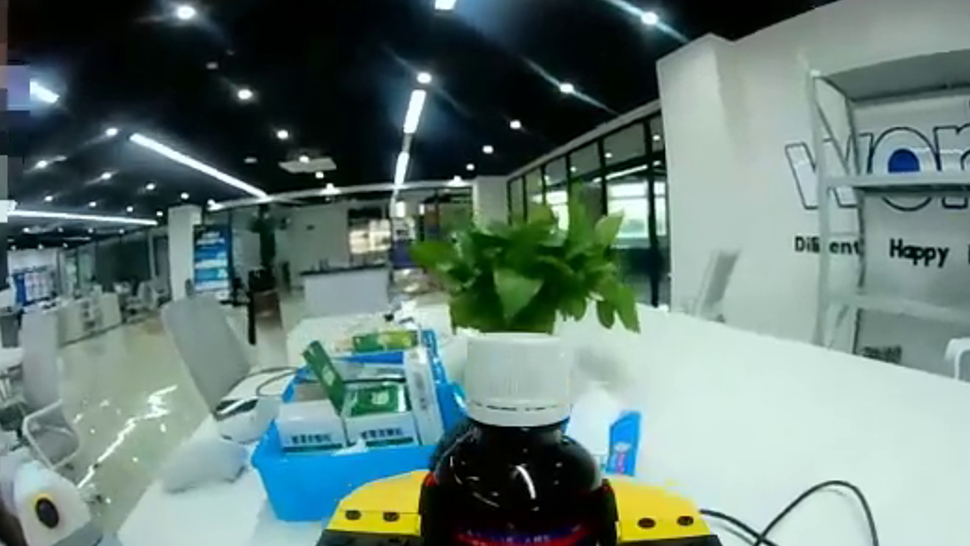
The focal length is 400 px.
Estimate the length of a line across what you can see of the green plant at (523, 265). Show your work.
Real size ~ 32.2 cm
Endpoints: (425, 268), (616, 264)
Size in pixels = sqrt((616 - 425)**2 + (268 - 264)**2) = 191 px
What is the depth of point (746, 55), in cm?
229.2
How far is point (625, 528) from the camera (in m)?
0.07
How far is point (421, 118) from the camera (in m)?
4.67
